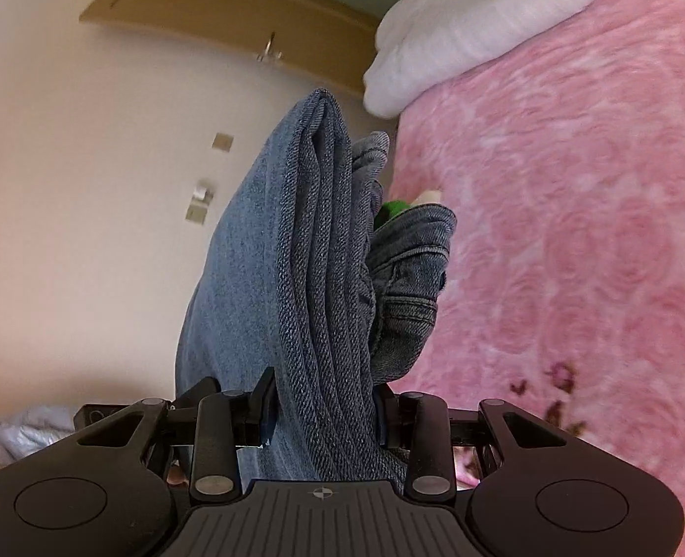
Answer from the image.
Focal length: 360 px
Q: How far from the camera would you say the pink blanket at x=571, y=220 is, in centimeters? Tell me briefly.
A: The z-distance from the camera to the pink blanket at x=571, y=220 is 46.3 centimeters.
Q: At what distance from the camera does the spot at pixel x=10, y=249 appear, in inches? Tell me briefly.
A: The camera sees the spot at pixel x=10, y=249 at a depth of 47.1 inches.
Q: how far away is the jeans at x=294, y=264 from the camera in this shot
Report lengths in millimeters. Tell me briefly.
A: From where the picture was taken, the jeans at x=294, y=264 is about 107 millimeters away.
